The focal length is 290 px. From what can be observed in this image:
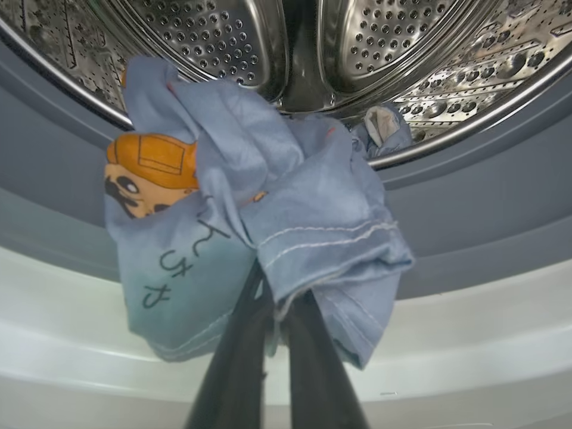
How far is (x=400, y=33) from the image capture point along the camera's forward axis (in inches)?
13.32

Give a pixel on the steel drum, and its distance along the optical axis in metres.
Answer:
[410, 47], 0.348 metres

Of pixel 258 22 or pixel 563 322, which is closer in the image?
pixel 563 322

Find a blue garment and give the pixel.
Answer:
[261,196]

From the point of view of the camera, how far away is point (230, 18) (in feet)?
1.05

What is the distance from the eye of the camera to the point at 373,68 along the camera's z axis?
0.36 metres

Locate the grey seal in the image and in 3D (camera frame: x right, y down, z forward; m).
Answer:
(500,196), at (0.086, -0.007, 0.118)

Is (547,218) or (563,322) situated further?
(563,322)

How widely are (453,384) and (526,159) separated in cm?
12.1

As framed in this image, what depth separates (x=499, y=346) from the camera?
149mm

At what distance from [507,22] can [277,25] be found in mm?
242

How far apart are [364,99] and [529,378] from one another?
33.0 cm

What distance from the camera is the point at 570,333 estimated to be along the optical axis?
0.14 meters

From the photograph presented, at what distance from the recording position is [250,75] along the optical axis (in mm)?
369

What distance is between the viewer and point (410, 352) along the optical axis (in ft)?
0.53

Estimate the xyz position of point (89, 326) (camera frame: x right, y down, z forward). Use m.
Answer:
(-0.091, 0.052, 0.133)

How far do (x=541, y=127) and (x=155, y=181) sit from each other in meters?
0.16

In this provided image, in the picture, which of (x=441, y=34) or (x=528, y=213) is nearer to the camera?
(x=528, y=213)

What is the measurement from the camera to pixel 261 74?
14.38 inches

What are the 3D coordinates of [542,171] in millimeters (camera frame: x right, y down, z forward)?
(100, -17, 112)
